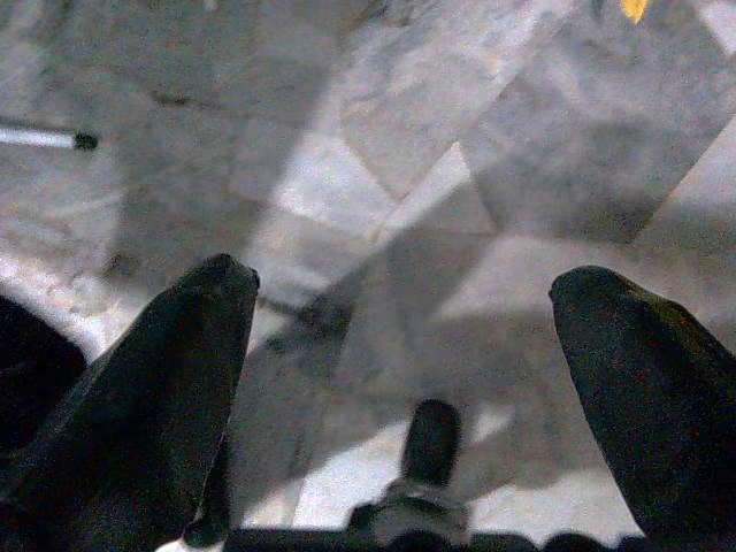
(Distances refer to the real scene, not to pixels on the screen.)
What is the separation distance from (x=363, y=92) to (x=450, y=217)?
0.277 meters

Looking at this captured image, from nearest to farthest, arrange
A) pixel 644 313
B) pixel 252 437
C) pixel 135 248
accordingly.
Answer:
pixel 644 313 → pixel 252 437 → pixel 135 248

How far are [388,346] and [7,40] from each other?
0.976 metres

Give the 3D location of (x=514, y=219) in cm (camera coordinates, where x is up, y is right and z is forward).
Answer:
(8.1, 22.4, 70.3)

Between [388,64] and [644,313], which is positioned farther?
[388,64]

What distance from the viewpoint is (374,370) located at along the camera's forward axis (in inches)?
26.25

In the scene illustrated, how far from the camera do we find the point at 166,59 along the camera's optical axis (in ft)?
2.882

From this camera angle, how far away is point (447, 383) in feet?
2.137

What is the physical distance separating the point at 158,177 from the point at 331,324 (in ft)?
1.385

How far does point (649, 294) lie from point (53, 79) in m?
1.112

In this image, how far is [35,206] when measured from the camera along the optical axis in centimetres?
82.4

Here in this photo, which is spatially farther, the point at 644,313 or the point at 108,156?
the point at 108,156

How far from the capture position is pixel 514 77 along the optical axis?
0.766 meters

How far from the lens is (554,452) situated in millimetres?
613

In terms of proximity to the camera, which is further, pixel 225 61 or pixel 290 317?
pixel 225 61

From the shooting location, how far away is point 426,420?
2.023ft

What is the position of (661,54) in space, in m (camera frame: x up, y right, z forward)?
(0.351, 0.474, 0.739)

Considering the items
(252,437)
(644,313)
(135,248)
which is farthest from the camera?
(135,248)

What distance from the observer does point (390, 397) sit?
0.655 metres

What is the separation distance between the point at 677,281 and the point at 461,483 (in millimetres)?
414

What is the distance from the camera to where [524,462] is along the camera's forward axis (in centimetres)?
61.5

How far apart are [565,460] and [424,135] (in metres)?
0.525

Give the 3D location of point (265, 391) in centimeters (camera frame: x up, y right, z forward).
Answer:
(-17.5, -15.0, 67.9)
